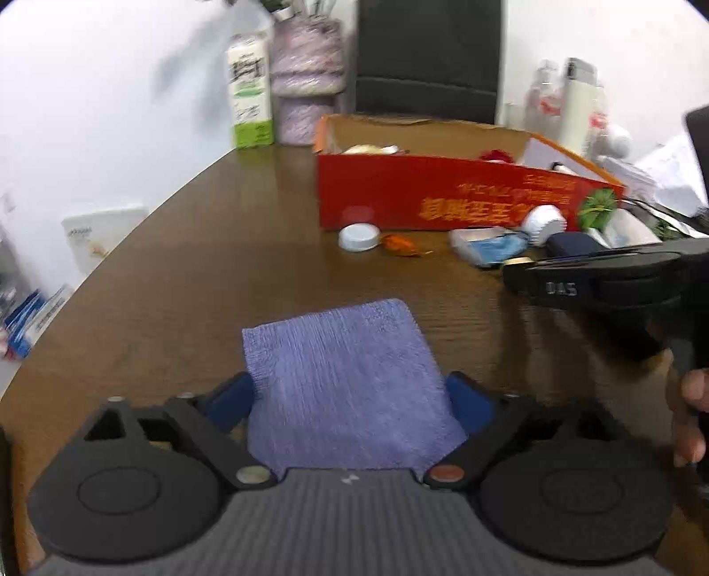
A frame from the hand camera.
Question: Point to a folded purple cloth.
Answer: 346,381

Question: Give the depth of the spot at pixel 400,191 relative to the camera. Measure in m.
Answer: About 0.258 m

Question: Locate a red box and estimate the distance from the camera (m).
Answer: 443,195, 0.261 m

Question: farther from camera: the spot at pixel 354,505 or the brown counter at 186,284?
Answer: The brown counter at 186,284

